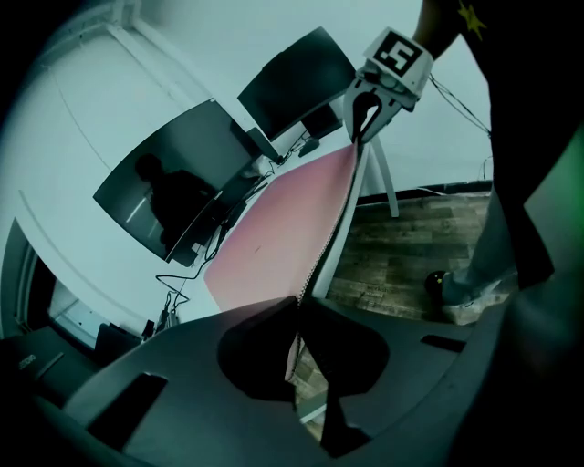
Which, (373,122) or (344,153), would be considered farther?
(344,153)

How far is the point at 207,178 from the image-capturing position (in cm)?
45.0

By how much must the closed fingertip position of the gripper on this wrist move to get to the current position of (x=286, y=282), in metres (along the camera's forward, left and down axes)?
(0.041, 0.016, 0.004)

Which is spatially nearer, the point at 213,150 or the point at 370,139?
the point at 370,139

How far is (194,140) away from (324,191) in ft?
1.776

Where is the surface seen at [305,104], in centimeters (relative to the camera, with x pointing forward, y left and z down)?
(49.3, -5.0, -58.1)

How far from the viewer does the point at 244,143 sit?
21.15 inches

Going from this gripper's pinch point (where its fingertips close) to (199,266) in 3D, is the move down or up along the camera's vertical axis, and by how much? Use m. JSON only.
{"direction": "down", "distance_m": 0.077}

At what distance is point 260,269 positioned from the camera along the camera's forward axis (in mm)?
191

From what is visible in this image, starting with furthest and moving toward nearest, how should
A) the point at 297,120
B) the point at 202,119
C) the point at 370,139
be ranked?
the point at 297,120
the point at 202,119
the point at 370,139

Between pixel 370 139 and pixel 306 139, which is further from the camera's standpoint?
pixel 306 139

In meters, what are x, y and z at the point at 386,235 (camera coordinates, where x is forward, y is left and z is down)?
(0.896, -0.674, 0.030)

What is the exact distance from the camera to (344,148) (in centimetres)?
31.8

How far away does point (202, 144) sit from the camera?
0.421 metres

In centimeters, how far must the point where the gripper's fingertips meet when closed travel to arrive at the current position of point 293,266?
5.0

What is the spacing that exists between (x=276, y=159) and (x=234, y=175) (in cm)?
32.8

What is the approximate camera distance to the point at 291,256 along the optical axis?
17.0 centimetres

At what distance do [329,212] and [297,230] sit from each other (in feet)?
0.170

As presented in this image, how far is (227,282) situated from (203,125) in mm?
603

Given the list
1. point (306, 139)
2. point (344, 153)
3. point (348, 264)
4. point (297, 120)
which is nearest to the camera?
point (344, 153)

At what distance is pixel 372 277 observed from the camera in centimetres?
78.9

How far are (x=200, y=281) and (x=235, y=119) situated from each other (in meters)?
0.899

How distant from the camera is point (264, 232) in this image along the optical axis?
10.33 inches

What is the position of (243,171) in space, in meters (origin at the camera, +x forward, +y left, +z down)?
(0.547, 0.220, -0.259)

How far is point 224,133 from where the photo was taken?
0.473 metres

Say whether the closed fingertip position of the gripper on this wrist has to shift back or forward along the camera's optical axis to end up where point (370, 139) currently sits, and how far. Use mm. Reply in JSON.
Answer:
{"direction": "forward", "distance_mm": 87}

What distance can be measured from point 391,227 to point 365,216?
0.255 meters
